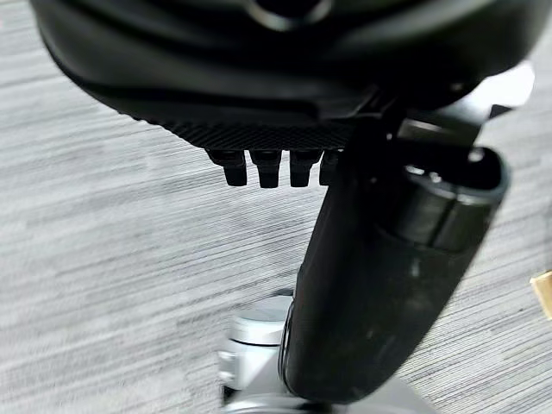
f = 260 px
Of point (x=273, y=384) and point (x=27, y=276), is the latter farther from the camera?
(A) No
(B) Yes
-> (B) Yes
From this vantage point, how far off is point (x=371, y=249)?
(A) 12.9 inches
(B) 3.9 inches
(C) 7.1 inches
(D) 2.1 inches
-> (D) 2.1 inches
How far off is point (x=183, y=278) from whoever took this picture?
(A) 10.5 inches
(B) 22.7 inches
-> (B) 22.7 inches
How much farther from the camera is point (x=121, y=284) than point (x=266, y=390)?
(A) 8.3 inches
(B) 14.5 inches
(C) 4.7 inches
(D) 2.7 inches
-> (B) 14.5 inches
